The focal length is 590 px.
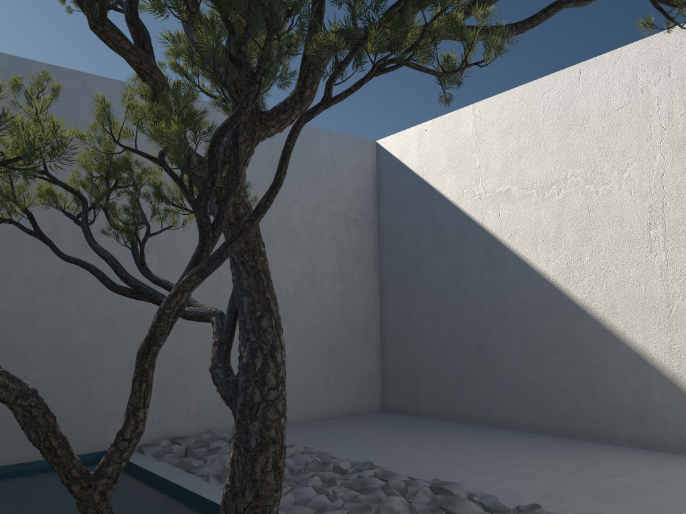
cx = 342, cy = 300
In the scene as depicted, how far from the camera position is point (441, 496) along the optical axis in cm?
281

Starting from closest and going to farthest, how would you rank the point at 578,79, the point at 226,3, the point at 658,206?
the point at 226,3, the point at 658,206, the point at 578,79

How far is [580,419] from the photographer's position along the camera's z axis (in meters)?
4.32

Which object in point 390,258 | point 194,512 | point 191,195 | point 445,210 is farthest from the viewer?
point 390,258

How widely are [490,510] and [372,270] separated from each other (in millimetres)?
3533

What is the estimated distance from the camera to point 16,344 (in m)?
3.96

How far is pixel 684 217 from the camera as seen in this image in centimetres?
379

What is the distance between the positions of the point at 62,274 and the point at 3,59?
58.7 inches

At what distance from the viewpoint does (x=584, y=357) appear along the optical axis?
4.30 metres

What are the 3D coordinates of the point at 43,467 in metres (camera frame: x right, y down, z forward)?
(-2.03, 1.14, 4.01)

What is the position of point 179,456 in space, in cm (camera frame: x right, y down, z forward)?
(-110, 105, 400)

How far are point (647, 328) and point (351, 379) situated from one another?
2.71 meters

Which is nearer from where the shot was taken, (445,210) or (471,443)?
(471,443)

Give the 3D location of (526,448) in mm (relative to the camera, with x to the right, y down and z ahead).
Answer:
(1257, 1013, 4049)

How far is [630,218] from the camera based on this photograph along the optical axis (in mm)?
4052

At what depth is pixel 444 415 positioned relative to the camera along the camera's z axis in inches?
210

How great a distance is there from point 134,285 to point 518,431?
140 inches

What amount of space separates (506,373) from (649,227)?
5.12ft

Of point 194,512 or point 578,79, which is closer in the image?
point 194,512

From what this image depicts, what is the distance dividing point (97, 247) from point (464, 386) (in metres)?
3.79

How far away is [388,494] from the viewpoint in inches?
117

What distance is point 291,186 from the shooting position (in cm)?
541

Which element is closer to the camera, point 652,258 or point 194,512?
point 194,512
